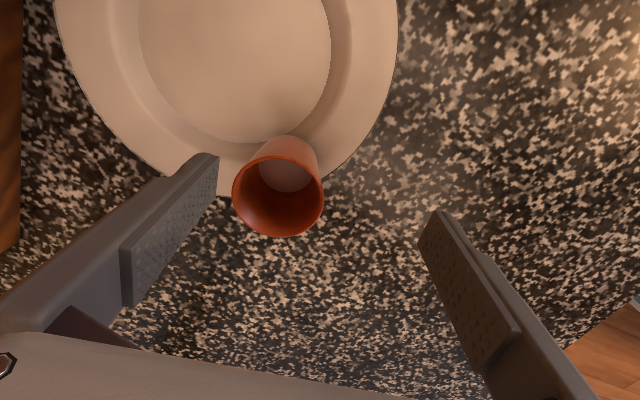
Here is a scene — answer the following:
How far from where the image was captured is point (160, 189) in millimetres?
99

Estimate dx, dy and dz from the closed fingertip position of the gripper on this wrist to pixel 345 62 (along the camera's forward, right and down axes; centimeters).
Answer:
(5.9, 1.5, -9.6)

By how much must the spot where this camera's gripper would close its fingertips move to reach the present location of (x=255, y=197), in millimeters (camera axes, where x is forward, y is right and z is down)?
(63, -48, -3)

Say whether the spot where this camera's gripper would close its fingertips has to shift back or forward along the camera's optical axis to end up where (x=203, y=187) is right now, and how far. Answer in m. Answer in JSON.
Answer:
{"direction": "back", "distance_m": 0.026}

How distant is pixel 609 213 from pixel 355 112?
26.2cm

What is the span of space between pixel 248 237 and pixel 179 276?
9.3 cm

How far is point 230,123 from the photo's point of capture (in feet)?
0.76

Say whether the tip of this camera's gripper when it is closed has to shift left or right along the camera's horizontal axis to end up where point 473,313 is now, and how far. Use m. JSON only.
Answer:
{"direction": "right", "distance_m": 0.050}

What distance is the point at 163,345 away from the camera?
36.6 centimetres

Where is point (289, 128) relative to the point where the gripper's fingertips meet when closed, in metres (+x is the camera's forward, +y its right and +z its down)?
(0.088, -0.026, -0.058)

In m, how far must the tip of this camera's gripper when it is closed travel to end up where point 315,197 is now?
0.06

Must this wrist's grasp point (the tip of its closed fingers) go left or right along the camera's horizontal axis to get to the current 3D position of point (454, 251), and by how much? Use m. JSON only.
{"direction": "right", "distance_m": 0.052}

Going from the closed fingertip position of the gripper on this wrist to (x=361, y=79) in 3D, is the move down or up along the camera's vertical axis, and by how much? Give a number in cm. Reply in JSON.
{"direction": "up", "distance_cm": 8.6}

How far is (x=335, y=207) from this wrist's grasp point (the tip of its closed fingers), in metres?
0.13

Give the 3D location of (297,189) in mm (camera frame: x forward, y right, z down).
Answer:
(234, -18, -8)

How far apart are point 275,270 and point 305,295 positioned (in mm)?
47

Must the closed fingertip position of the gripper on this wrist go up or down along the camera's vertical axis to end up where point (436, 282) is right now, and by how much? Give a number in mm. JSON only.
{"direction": "down", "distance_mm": 34}

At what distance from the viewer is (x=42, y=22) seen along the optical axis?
0.20 meters

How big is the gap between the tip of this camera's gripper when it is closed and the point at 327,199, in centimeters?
12.4

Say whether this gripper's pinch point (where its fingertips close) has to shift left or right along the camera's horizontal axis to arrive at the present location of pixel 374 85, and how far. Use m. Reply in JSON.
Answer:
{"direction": "right", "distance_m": 0.036}
